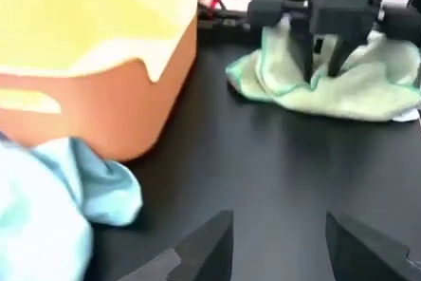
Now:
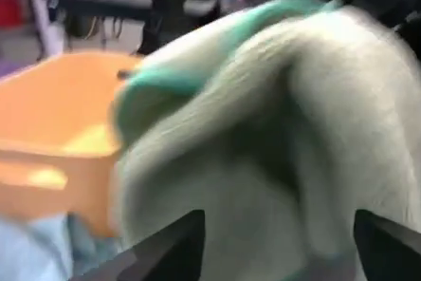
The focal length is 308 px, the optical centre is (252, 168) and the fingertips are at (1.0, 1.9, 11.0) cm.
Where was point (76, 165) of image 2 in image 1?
[62, 85]
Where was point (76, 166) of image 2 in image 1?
[63, 87]
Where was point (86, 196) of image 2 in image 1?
[85, 117]
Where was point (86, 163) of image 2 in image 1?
[73, 83]
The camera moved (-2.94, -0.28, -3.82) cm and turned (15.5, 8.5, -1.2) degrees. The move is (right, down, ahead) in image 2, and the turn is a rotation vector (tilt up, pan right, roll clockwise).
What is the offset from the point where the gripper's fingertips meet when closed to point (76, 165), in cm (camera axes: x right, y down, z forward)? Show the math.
In image 1: (62, 85)
Lens distortion: small
Corrected for the turn = (62, 85) rotated by (-15.5, -8.5, 1.2) degrees = (3, 161)
Disparity in x = 3 − 76 = -73 px
Pixels from centre = 3 − 252 = -249 px
Depth = (focal length × move right − pixels from centre × move ahead) / disparity = (308 × (-2.94) − (-249) × (-3.82)) / (-73) = (-905.52 − 951.18) / (-73) = -1856.7 / (-73) = 25.4 cm
Right of the camera ≈ -14.7 cm
Down from the camera ≈ -0.2 cm
Offset = (right, down, depth) − fingertips = (-14.7, -0.2, 25.4) − (1.0, 1.9, 11.0) = (-15.7, -2.1, 14.4) cm
If I closed now, would that point be between the fingertips? no
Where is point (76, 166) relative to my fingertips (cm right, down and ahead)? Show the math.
In image 1: (63, 87)
Lens distortion: small
Corrected for the turn = (63, 87) rotated by (-15.5, -8.5, 1.2) degrees = (3, 164)
Disparity in x = 3 − 76 = -73 px
Pixels from centre = 3 − 252 = -249 px
Depth = (focal length × move right − pixels from centre × move ahead) / disparity = (308 × (-2.94) − (-249) × (-3.82)) / (-73) = (-905.52 − 951.18) / (-73) = -1856.7 / (-73) = 25.4 cm
Right of the camera ≈ -14.7 cm
Down from the camera ≈ -0.2 cm
Offset = (right, down, depth) − fingertips = (-14.7, -0.2, 25.4) − (1.0, 1.9, 11.0) = (-15.7, -2.1, 14.4) cm
If I closed now, would that point be between the fingertips? no
